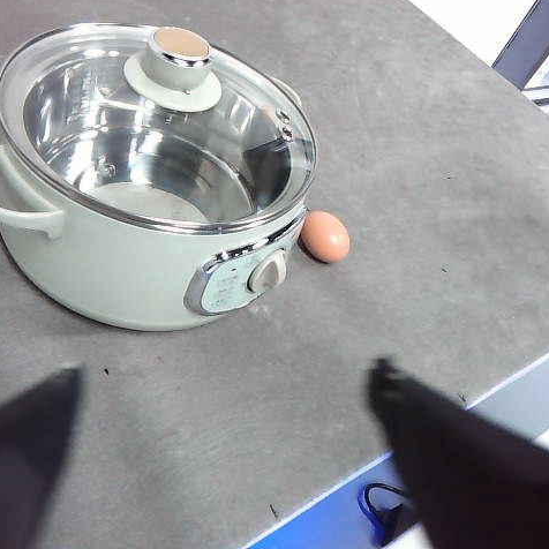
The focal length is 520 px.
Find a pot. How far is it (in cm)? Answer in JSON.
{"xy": [151, 163], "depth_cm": 51.2}
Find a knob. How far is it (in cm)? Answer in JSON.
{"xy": [269, 275], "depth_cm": 39.3}
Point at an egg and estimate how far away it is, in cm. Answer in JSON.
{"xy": [325, 237], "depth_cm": 52.1}
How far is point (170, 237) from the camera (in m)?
0.328
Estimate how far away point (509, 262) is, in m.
0.630
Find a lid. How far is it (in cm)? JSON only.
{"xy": [141, 121], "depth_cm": 47.6}
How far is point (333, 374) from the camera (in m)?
0.461
